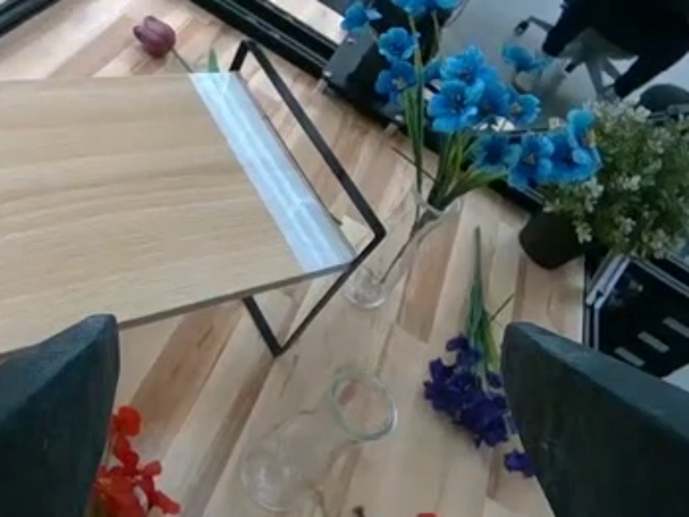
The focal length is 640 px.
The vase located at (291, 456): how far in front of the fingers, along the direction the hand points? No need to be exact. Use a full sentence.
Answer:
Measured along the approach axis, the fingertips are short of the vase located at (291, 456) by 30 centimeters.
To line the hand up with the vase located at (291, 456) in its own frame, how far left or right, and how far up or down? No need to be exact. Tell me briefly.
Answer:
The gripper should go 1 centimeter right and 26 centimeters down.
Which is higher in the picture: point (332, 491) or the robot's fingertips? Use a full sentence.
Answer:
The robot's fingertips are higher in the picture.
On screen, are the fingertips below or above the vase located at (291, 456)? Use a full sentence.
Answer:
In the picture, the fingertips are above the vase located at (291, 456).
